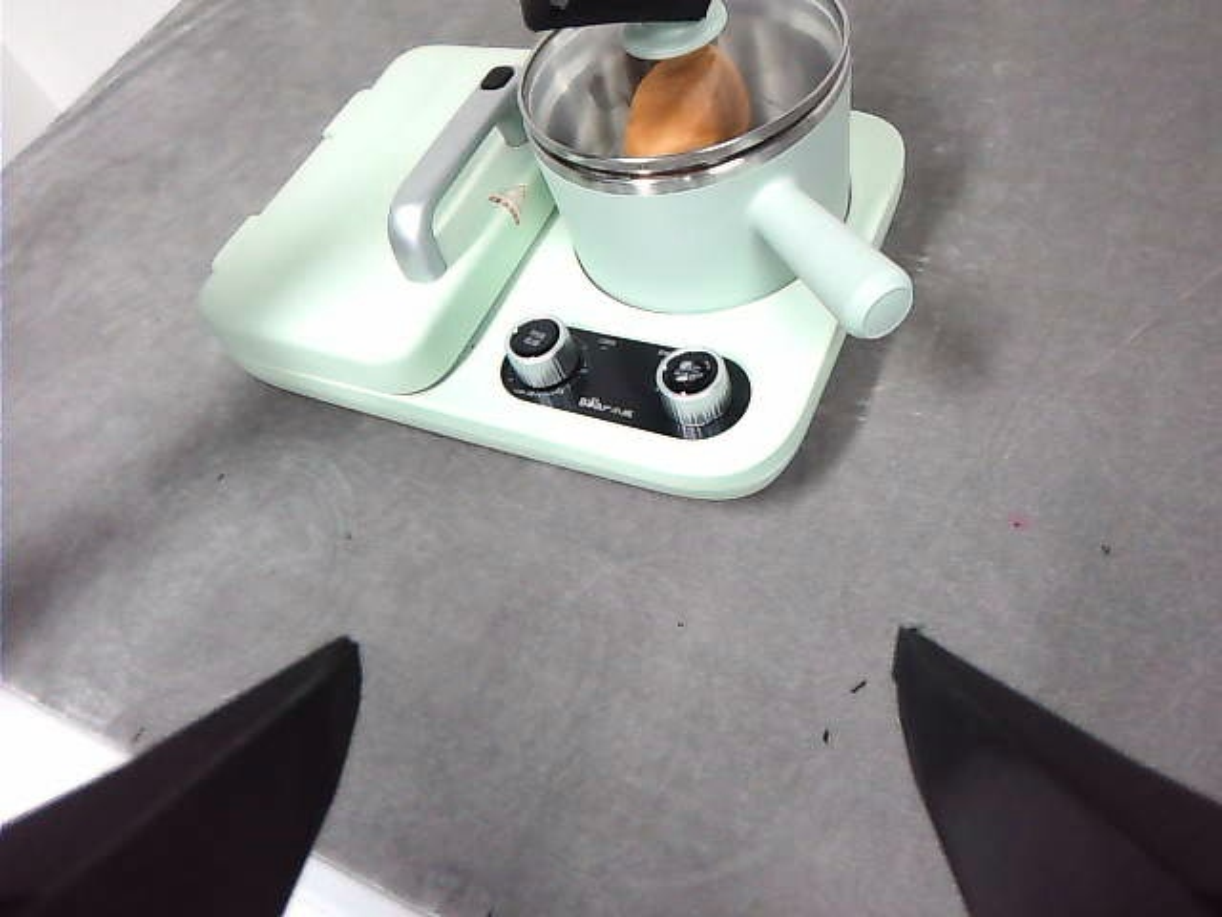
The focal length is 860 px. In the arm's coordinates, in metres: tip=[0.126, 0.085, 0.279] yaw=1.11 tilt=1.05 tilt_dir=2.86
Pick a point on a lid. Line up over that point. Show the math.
Lid: pixel (787, 46)
Going straight down, the gripper lands: below the image
Gap right in the image ≈ 0.044 m
Gap up in the image ≈ 0.368 m
Image right, in the arm's axes = (cos(yaw), sin(yaw)) = (cos(1.11), sin(1.11)) = (0.445, 0.896)
Image up, in the arm's axes = (-sin(yaw), cos(yaw)) = (-0.896, 0.445)
Move = gap right × image right + gap up × image up = 0.044 × (0.445, 0.896) + 0.368 × (-0.896, 0.445) = (-0.310, 0.203) m
Goal = tip + move = (0.126, 0.085) + (-0.310, 0.203) = (-0.184, 0.288) m
Distance to move = √((-0.310)² + 0.203²) = 0.371 m
Lined up before moving (within 0.02 m)? 0.371 ≥ 0.02, so no
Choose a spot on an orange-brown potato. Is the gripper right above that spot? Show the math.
Orange-brown potato: pixel (690, 104)
Going straight down, the gripper lands: below the image
Gap right in the image ≈ -0.005 m
Gap up in the image ≈ 0.325 m
Image right, in the arm's axes = (cos(yaw), sin(yaw)) = (cos(1.11), sin(1.11)) = (0.445, 0.896)
Image up, in the arm's axes = (-sin(yaw), cos(yaw)) = (-0.896, 0.445)
Move = gap right × image right + gap up × image up = -0.005 × (0.445, 0.896) + 0.325 × (-0.896, 0.445) = (-0.293, 0.140) m
Goal = tip + move = (0.126, 0.085) + (-0.293, 0.140) = (-0.167, 0.225) m
Distance to move = √((-0.293)² + 0.140²) = 0.325 m
Lined up (within 0.02 m)? 0.325 ≥ 0.02, so no
